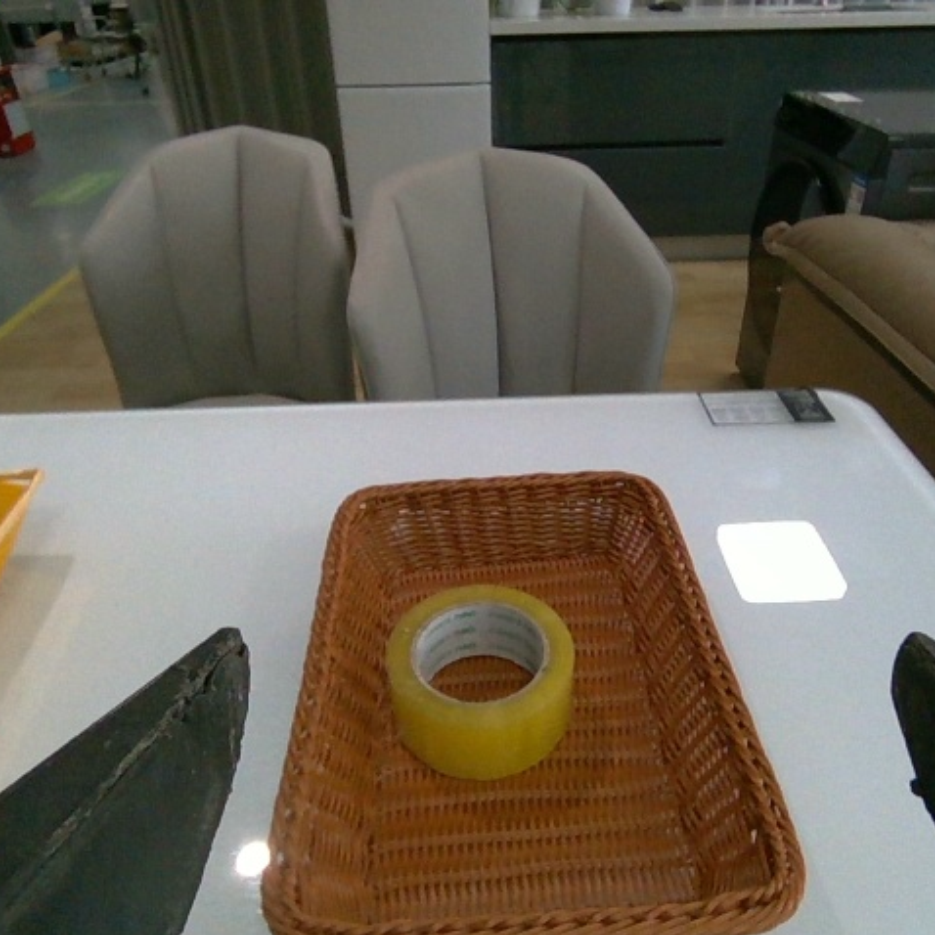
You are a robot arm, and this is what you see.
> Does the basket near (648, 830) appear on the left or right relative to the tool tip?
Pretty sure it's right.
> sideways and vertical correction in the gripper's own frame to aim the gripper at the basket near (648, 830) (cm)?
It's 6.9cm to the right and 31.1cm down.
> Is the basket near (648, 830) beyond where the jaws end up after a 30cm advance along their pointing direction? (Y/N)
N.
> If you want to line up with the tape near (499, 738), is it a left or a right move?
Hmm, left.
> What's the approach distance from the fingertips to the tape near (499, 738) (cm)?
I'd say 22.4cm.
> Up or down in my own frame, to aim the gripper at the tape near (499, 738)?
It's down.
